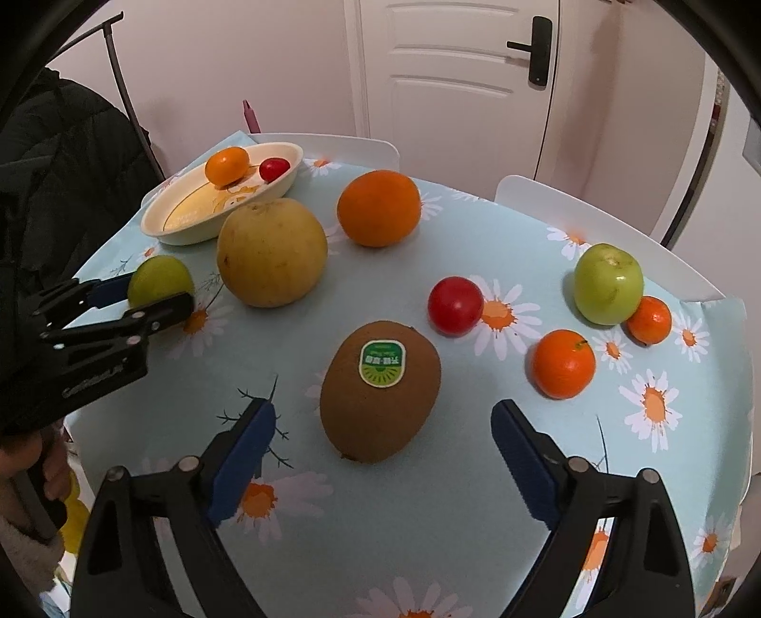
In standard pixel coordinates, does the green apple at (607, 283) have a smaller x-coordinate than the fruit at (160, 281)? no
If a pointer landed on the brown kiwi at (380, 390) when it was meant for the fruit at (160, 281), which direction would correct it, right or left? left
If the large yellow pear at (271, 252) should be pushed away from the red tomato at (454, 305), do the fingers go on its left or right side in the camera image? right
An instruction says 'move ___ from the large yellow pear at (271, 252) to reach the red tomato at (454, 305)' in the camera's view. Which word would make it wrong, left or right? left
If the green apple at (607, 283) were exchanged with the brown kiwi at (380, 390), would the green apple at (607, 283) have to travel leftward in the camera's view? yes
